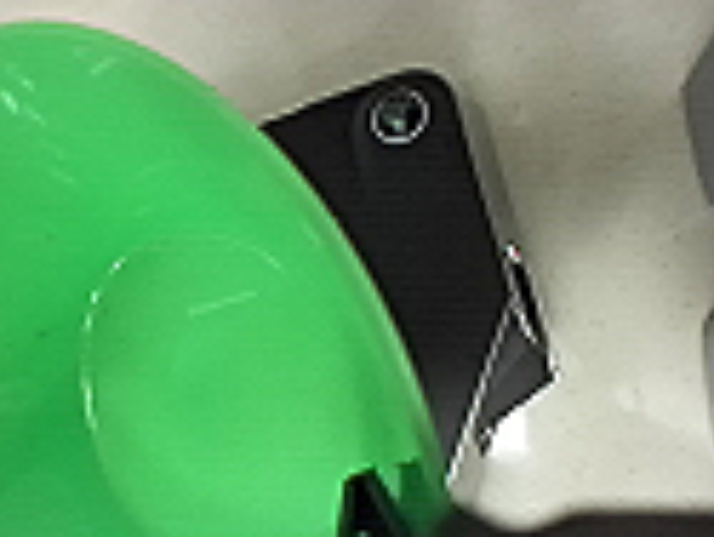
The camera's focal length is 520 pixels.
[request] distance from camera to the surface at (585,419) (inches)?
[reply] 27.4
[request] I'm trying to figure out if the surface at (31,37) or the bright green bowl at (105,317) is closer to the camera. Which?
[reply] surface at (31,37)
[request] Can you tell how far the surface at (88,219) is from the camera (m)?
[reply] 0.169
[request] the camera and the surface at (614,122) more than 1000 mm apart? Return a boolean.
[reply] false
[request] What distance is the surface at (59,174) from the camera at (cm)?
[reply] 16.7
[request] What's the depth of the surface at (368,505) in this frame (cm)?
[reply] 12.8
